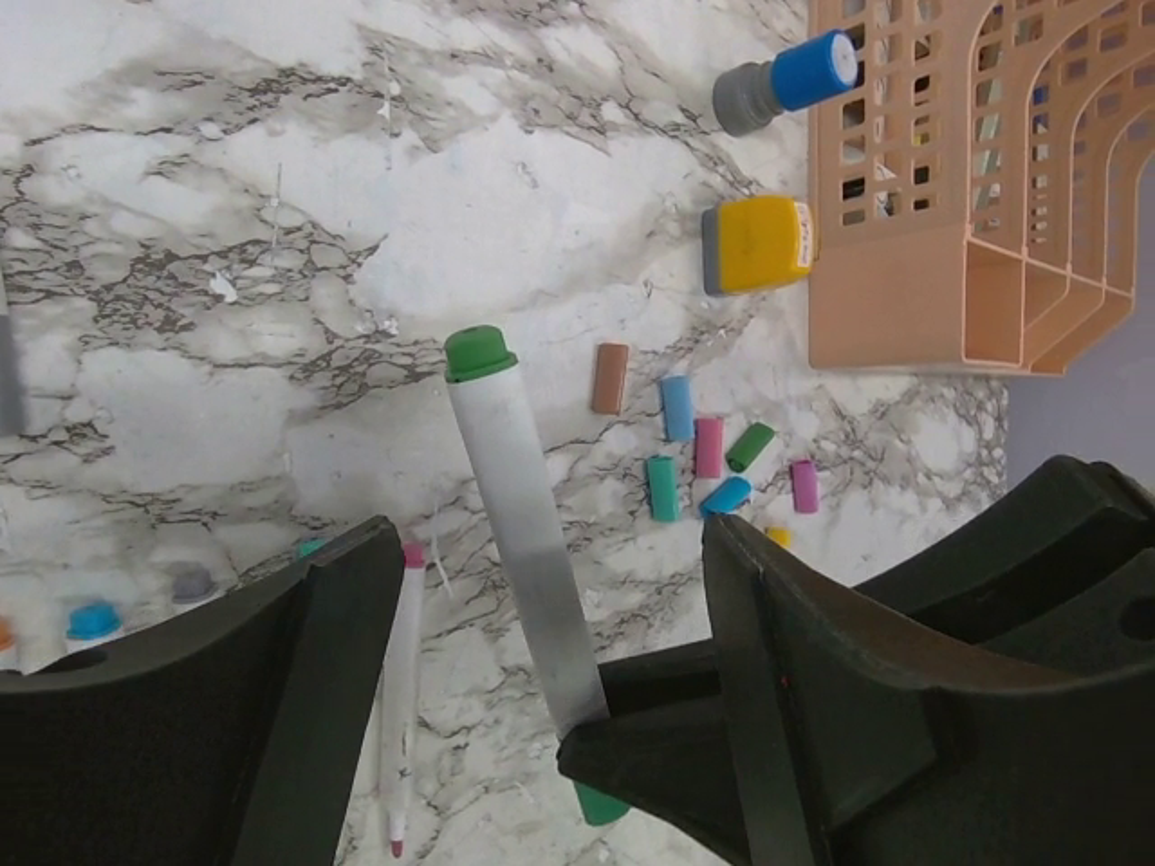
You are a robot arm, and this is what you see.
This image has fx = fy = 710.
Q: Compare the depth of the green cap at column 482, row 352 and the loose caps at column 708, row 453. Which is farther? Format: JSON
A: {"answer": "loose caps"}
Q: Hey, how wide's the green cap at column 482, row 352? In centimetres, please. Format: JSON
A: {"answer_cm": 1.1}
